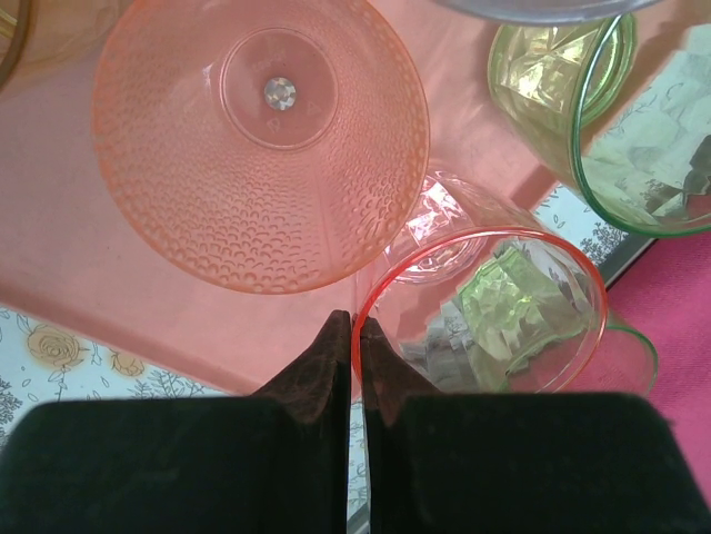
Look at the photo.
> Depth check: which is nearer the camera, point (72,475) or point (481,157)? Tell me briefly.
Point (72,475), I think.
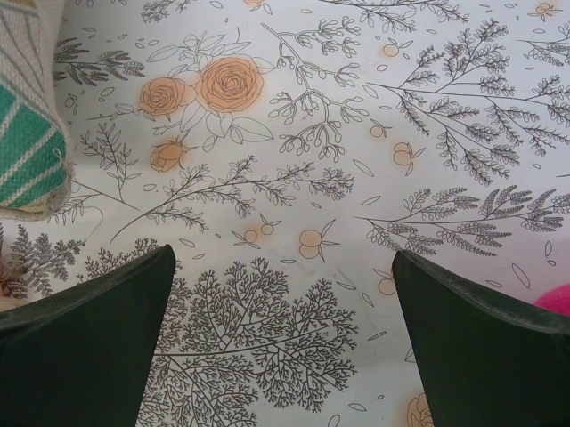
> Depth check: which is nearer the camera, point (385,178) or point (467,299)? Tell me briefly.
Point (467,299), I think.
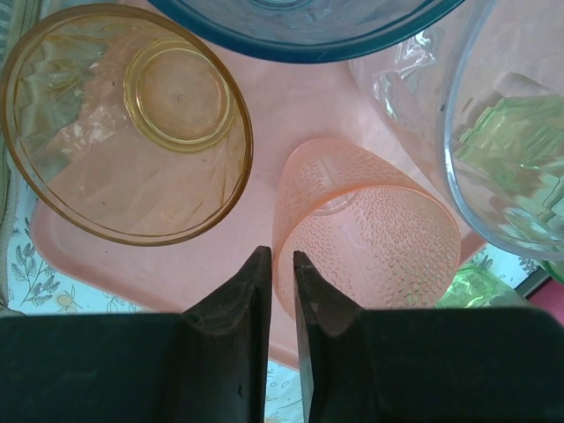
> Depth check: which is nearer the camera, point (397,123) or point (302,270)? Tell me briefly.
Point (302,270), I think.
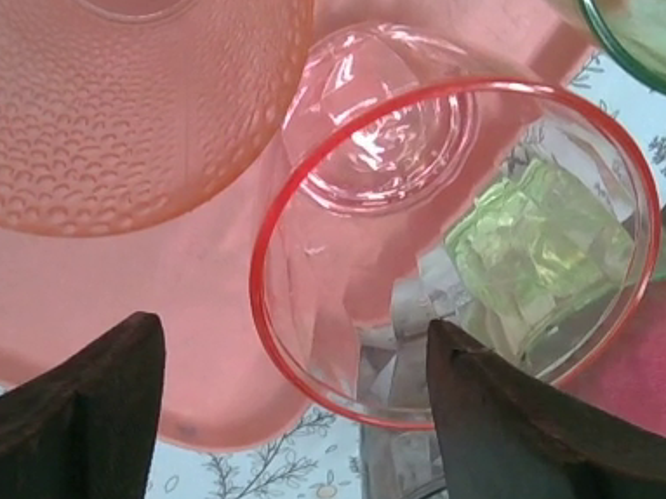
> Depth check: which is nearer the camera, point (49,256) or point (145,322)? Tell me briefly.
Point (145,322), I think.
